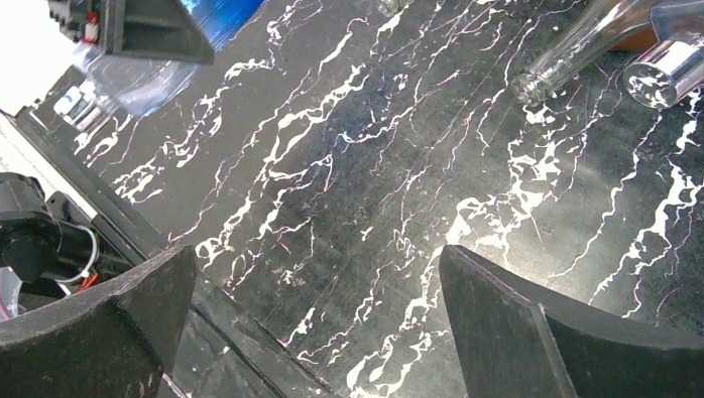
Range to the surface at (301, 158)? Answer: Maybe 0.467 m.
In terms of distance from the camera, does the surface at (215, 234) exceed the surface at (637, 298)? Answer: yes
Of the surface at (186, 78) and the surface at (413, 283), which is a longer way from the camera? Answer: The surface at (413, 283) is more distant.
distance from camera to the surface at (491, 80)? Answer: I'd say 0.450 m.
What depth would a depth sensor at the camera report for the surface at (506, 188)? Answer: Its depth is about 0.411 m.
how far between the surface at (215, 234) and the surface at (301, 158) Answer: The distance is about 0.123 m.
